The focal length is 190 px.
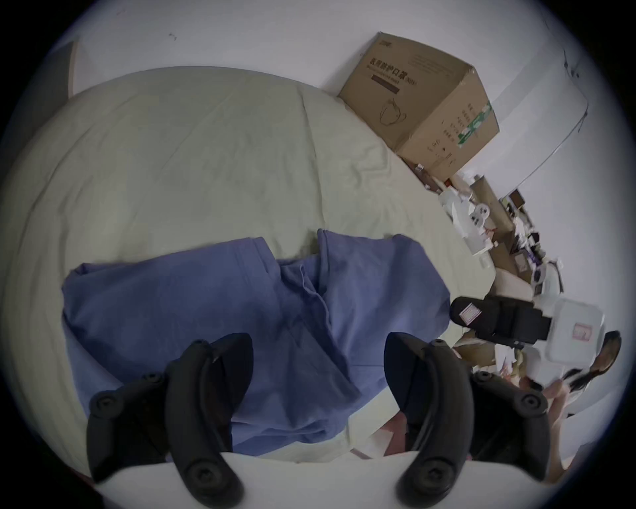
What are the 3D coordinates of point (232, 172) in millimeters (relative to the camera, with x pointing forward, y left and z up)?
(208, 108, 104)

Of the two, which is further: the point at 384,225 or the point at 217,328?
the point at 384,225

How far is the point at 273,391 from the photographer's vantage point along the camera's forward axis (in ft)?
0.365

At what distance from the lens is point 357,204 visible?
0.292 meters

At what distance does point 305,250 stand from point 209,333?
0.125 meters

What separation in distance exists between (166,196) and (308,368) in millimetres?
216

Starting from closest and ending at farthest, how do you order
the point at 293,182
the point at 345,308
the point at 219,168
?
1. the point at 345,308
2. the point at 219,168
3. the point at 293,182

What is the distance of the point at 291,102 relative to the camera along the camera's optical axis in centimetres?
42.8

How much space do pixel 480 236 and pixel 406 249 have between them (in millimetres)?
558

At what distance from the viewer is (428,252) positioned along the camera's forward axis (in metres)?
0.344

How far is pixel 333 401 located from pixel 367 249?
15.9 cm

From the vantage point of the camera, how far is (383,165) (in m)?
0.452

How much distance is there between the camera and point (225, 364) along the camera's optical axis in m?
0.073

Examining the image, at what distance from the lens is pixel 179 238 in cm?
14.4

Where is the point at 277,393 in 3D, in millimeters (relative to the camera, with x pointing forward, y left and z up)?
(111, 30, -100)

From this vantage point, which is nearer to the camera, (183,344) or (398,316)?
(183,344)

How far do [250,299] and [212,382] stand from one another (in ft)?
0.273

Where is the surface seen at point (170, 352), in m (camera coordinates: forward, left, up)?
(0.094, 0.105, -0.069)

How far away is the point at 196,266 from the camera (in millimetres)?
131

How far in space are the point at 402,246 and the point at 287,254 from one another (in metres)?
0.153

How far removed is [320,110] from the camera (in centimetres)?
49.0

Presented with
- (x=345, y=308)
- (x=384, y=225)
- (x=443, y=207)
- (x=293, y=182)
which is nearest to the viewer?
(x=345, y=308)

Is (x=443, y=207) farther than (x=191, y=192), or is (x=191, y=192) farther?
(x=443, y=207)
